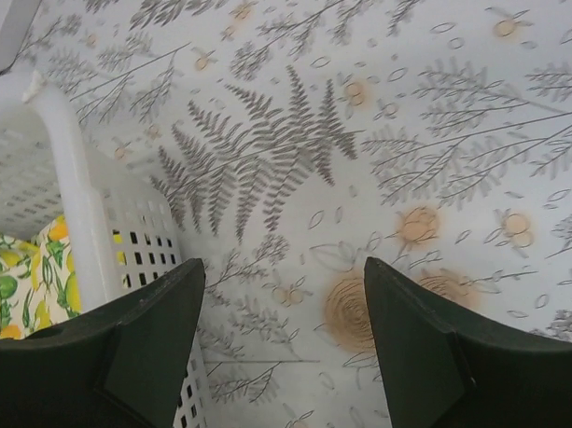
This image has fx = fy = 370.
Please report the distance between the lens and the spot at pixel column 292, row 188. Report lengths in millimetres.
217 mm

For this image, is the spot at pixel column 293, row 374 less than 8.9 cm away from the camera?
Nope

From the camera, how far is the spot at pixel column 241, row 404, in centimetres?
22.1 cm

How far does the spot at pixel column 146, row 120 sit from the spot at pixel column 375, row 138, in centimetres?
16.0 cm

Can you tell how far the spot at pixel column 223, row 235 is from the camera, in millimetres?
232 mm

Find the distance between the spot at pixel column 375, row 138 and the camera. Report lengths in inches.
7.9 in

